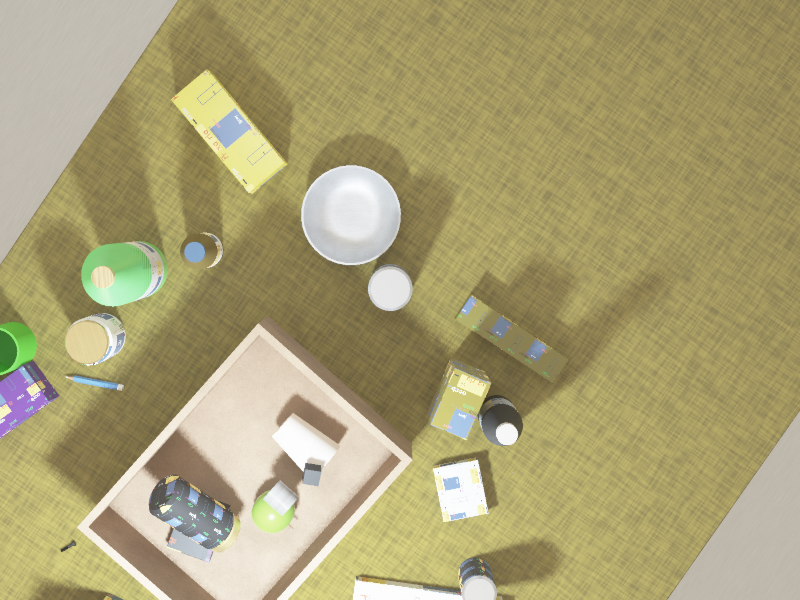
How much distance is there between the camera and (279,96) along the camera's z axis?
2.424m

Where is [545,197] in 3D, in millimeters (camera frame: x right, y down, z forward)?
(226, -159, 2434)

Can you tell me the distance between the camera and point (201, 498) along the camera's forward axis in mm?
2342

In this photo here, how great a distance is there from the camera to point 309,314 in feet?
8.014

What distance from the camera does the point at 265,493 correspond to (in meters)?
2.411

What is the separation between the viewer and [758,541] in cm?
322.5

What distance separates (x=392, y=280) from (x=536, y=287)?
0.256 metres

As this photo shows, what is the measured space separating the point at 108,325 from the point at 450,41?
0.679 meters

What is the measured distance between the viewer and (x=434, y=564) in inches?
97.02

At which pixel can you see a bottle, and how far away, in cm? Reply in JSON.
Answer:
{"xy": [123, 272], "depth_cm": 216.6}

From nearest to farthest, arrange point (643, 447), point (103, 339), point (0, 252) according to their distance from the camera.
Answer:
point (103, 339) → point (643, 447) → point (0, 252)

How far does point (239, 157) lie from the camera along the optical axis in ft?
7.744

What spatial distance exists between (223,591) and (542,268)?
0.712 meters

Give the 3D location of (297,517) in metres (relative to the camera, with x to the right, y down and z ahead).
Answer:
(-0.161, 0.341, 2.457)

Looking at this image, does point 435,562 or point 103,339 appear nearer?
point 103,339

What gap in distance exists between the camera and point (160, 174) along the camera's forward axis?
2430mm

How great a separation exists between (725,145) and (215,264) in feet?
2.662

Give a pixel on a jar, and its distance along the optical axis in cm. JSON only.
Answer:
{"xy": [94, 339], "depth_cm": 230.4}
